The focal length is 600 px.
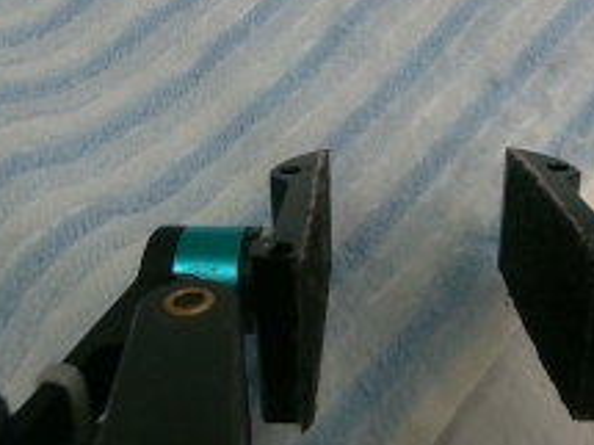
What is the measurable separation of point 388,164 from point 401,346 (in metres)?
0.04

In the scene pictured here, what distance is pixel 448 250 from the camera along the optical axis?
116 mm

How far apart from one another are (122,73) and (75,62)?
0.01 meters

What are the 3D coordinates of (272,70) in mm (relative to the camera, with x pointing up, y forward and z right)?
(35, 138, -5)

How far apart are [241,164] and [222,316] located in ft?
0.21

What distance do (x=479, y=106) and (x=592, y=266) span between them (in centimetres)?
6.9

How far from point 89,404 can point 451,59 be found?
0.351 ft

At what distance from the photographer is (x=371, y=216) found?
12.0cm

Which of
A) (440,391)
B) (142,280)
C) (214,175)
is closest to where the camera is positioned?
(142,280)

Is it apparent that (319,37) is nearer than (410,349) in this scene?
No

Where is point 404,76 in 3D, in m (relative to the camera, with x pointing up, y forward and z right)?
(0.034, 0.134, 0.025)

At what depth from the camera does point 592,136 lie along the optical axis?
0.12 metres

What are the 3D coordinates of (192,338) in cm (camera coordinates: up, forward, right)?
(-1.2, 6.3, -1.0)

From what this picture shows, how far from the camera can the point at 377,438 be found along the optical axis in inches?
4.02

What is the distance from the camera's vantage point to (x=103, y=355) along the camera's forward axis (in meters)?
0.07

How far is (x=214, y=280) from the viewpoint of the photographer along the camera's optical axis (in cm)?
7.3

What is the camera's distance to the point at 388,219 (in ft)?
0.39

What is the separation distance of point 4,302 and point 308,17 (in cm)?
9.0

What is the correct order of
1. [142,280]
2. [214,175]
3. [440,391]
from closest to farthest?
1. [142,280]
2. [440,391]
3. [214,175]

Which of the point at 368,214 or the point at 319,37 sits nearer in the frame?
the point at 368,214

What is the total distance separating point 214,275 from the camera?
7.7 centimetres

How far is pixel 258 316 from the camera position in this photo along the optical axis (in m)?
0.07

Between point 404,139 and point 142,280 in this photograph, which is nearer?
point 142,280
